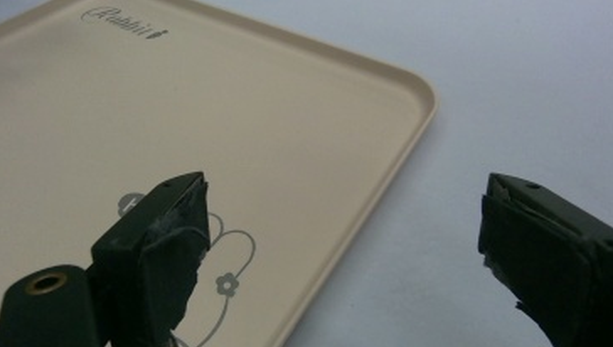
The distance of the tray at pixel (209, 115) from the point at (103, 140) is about 7.2 cm.
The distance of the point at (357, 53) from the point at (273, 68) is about 6.6 cm.
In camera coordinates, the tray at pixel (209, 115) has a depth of 25.6 cm.
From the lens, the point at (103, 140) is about 24.6 cm away.
